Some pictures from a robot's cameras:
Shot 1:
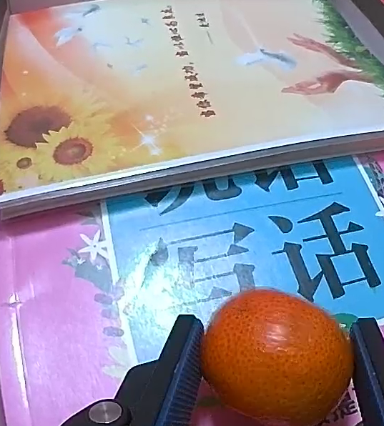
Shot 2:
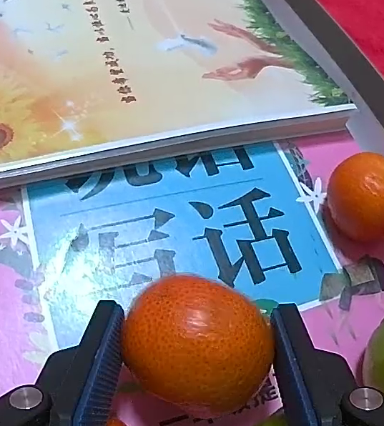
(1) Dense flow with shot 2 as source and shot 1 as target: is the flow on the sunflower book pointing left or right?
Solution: right
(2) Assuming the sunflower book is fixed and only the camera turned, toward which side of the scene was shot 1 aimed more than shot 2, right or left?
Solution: left
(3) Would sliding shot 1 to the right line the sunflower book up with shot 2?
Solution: no
